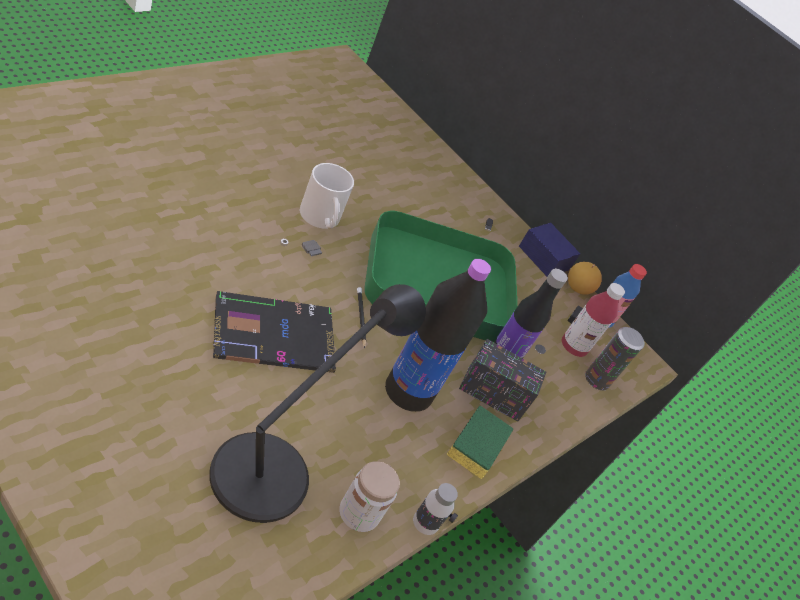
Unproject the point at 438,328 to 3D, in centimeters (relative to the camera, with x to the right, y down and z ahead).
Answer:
(5.8, 4.3, 128.6)

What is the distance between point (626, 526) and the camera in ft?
8.442

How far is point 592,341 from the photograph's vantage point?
5.338ft

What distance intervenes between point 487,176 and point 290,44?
2.003 meters

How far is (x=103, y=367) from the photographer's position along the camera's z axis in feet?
4.191

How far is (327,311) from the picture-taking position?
4.914ft

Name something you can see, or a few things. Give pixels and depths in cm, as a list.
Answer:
- bottle (531, 316): 146.3 cm
- jar (369, 496): 117.3 cm

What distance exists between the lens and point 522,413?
147.1 centimetres

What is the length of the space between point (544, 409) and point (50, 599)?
1.189 metres

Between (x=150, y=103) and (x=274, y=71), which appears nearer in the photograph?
(x=150, y=103)

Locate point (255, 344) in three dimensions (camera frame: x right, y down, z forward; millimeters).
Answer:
(-238, 73, 1393)

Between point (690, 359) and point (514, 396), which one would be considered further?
point (690, 359)

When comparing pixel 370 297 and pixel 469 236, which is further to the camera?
pixel 469 236

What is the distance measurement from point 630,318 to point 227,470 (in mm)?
1048

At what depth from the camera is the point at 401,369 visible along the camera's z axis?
54.39 inches

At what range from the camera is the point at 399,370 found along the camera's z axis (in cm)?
138.8

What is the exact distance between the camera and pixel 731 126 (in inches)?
63.18

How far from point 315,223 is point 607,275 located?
2.269 ft
